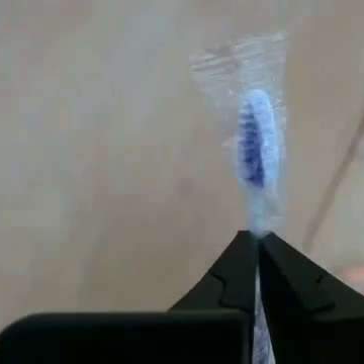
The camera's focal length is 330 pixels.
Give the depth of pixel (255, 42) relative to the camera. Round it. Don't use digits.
Sixteen centimetres.

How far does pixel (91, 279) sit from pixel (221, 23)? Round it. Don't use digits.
Thirteen centimetres.

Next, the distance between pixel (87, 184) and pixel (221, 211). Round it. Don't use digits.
Six centimetres.

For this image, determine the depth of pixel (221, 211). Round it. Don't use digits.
Fourteen centimetres.

